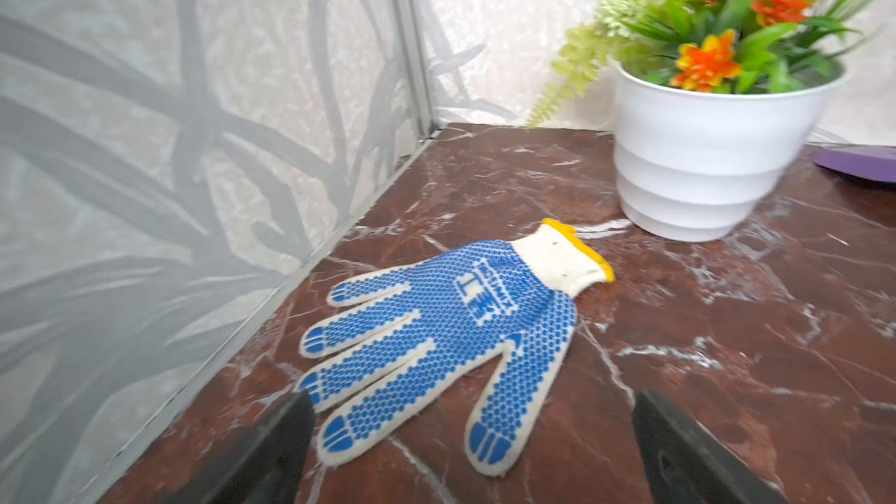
How far apart are the jaw tips and the blue-dotted glove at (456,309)?
(A) 5.6 inches
(B) 3.5 inches

A

For the white flower pot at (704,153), give the up-or-down offset from the gripper's boresight in the wrist image.
(A) down: 1.2 inches
(B) up: 1.2 inches

B

Do I correct left or right to get aligned with the white flower pot?
(A) right
(B) left

A

How far does the hand have to reach forward to get level with the white flower pot?
(A) 12.9 inches
(B) 5.5 inches
(C) 8.4 inches

B

